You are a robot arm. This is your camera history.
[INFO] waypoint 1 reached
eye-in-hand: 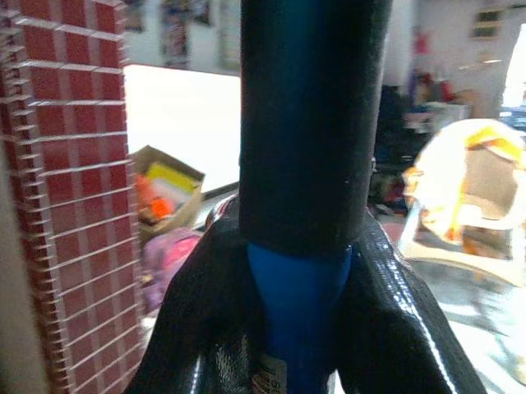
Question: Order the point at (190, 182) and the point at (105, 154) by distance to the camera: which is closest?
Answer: the point at (105, 154)

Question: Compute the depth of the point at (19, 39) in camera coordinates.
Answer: approx. 44.3 centimetres

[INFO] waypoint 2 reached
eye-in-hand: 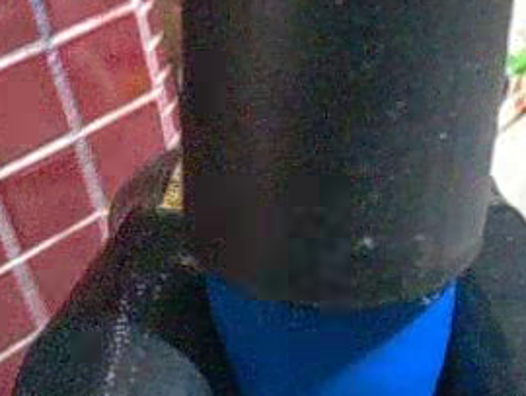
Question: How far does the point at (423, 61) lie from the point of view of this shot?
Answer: approx. 5.2 centimetres

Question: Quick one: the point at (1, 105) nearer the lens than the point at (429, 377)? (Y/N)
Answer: N

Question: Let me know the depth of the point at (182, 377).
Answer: approx. 6.0 centimetres

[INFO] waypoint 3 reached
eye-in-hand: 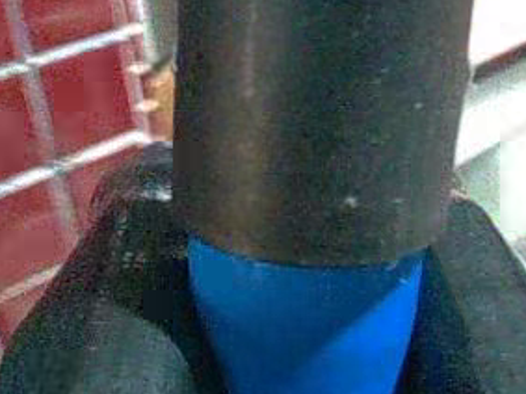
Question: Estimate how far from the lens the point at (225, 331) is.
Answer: approx. 6.2 centimetres

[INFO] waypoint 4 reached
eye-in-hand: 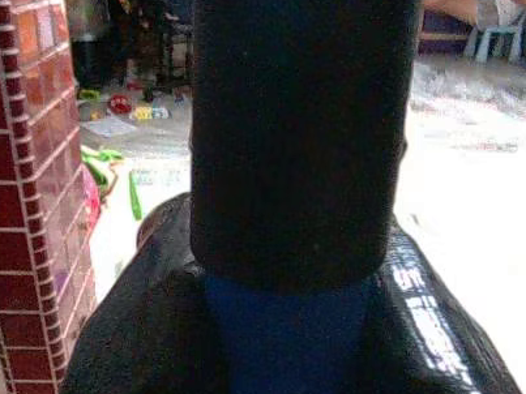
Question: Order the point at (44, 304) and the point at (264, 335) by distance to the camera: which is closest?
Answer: the point at (264, 335)

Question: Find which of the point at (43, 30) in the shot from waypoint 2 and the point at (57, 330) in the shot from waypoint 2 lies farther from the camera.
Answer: the point at (43, 30) in the shot from waypoint 2

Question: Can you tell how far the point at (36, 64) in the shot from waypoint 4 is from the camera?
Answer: approx. 49.0 centimetres

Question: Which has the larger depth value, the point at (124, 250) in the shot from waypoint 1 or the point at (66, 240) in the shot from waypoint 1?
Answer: the point at (124, 250) in the shot from waypoint 1

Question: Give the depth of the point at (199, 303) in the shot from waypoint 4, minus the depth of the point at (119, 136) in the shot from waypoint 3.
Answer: -29.4 centimetres

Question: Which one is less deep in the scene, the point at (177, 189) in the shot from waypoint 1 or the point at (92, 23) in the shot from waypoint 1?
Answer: the point at (92, 23) in the shot from waypoint 1

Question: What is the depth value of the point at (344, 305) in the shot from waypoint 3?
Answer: approx. 6.0 centimetres

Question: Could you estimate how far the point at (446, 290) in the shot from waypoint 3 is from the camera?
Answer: approx. 6.7 centimetres

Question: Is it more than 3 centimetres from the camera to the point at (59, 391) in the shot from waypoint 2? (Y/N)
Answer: Y

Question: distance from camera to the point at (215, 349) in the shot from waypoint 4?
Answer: approx. 6.2 centimetres

